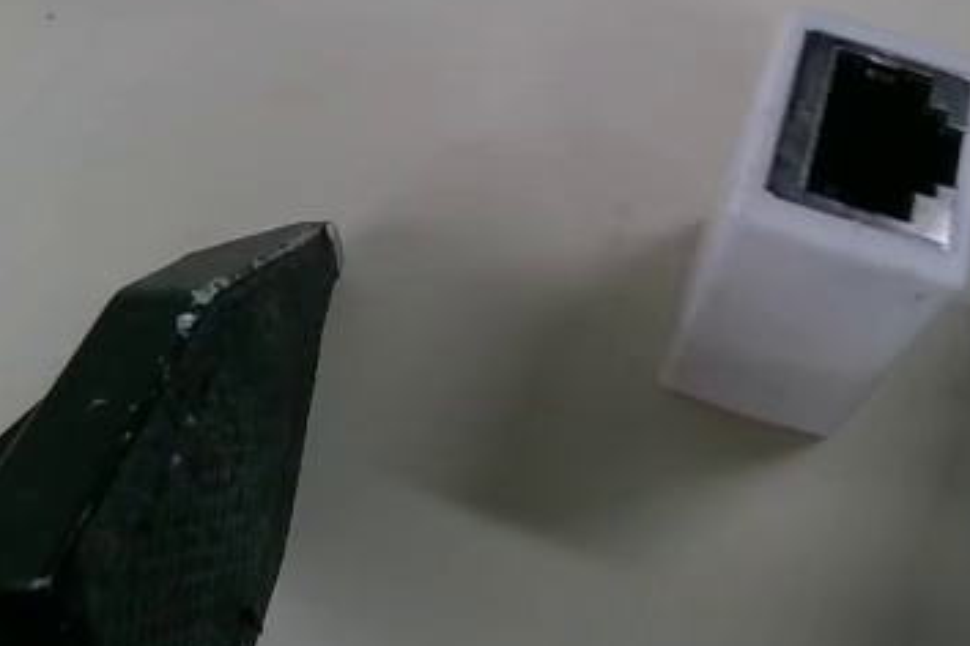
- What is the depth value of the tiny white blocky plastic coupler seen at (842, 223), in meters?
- 0.082 meters.
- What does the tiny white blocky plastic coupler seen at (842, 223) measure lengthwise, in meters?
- 0.037 meters.
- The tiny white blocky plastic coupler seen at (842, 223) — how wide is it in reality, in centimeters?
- 2.0 centimeters.
